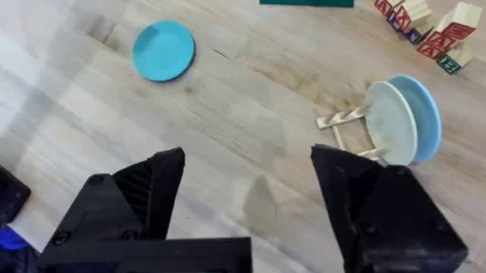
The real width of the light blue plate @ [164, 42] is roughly 11.4 centimetres.
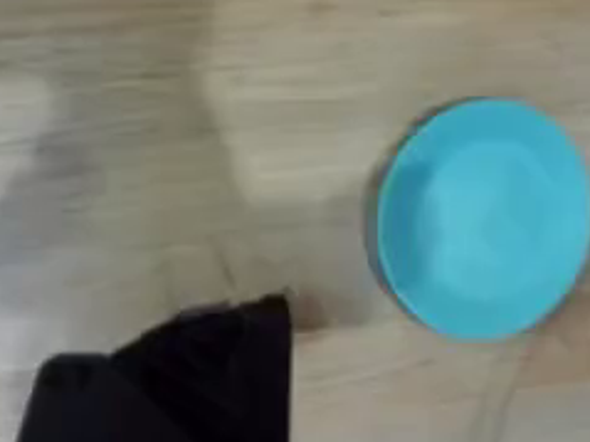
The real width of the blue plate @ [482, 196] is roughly 11.5 centimetres.
